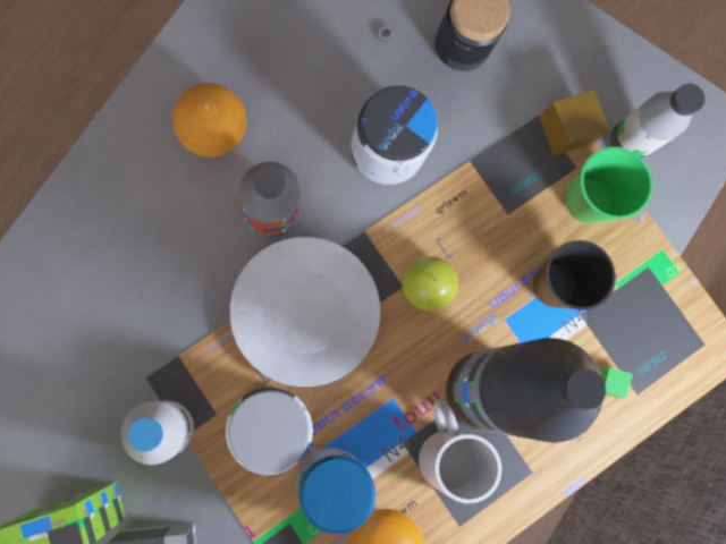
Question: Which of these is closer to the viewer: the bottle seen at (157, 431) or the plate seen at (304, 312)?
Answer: The bottle

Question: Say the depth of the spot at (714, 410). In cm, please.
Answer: 150.9 cm

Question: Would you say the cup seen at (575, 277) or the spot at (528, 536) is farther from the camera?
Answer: The spot at (528, 536)

